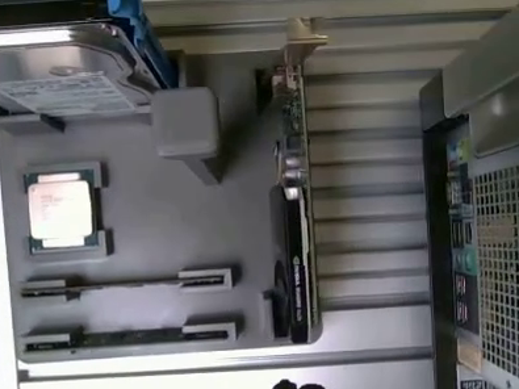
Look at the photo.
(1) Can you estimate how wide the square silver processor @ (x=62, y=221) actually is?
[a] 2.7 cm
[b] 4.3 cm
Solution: [b] 4.3 cm
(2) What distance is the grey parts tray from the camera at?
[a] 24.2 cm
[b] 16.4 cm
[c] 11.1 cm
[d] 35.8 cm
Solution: [d] 35.8 cm
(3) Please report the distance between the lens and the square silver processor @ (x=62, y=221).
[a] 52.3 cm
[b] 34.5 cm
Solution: [b] 34.5 cm
